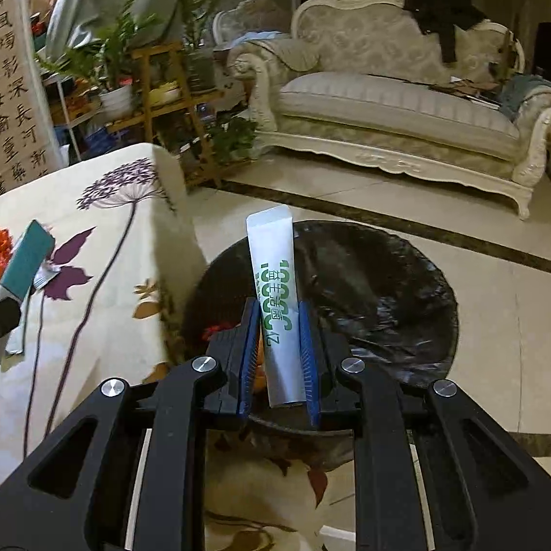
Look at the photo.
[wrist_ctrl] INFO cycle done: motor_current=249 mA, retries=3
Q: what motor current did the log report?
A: 249 mA
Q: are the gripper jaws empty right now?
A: No, they're holding something.
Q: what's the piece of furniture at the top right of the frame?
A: It's an ornate cream-colored sofa with a patterned back.
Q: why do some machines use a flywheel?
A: A flywheel stores rotational energy and smooths out changes in speed.
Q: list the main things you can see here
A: A gripper holding a white tube with green print, a bin with a black liner, a floral tablecloth, a sofa, potted plants and a tiled floor.
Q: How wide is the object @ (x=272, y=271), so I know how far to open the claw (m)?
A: 0.015m or so.
